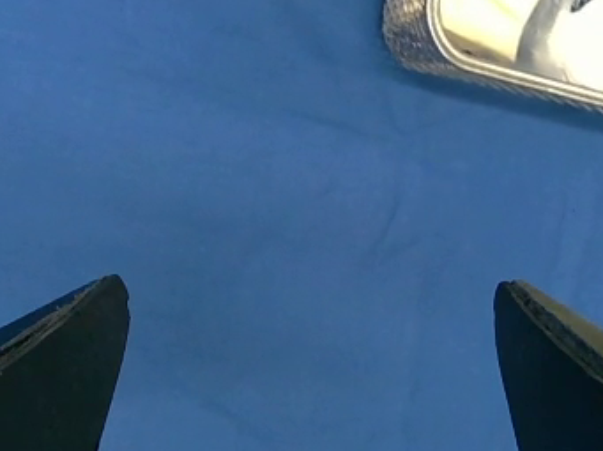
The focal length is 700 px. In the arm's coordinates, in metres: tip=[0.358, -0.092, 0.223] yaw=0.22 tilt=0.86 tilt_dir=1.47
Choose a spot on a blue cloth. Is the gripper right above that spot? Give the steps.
Blue cloth: pixel (82, 50)
Where the gripper would land: (191, 214)
Offset right in the image ≈ -0.049 m
Offset up in the image ≈ 0.078 m
Image right, in the arm's axes = (cos(yaw), sin(yaw)) = (cos(0.22), sin(0.22)) = (0.976, 0.218)
Image up, in the arm's axes = (-sin(yaw), cos(yaw)) = (-0.218, 0.976)
Move = offset right × image right + offset up × image up = -0.049 × (0.976, 0.218) + 0.078 × (-0.218, 0.976) = (-0.065, 0.065) m
Goal = tip + move = (0.358, -0.092) + (-0.065, 0.065) = (0.293, -0.027) m
Length of the move = √((-0.065)² + 0.065²) = 0.092 m
Lined up (within 0.02 m)? 0.092 ≥ 0.02, so no
